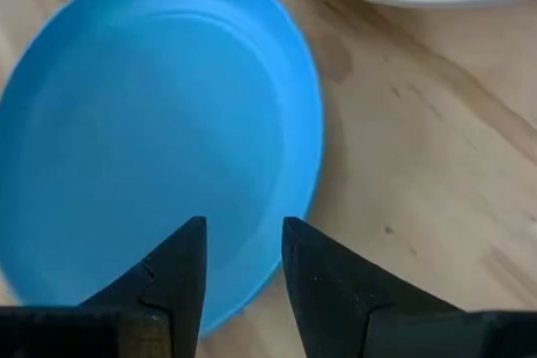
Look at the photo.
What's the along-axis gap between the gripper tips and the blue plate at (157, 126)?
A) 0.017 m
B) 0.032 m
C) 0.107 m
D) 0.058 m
C)
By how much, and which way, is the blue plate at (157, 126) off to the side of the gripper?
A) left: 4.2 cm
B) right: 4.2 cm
A)
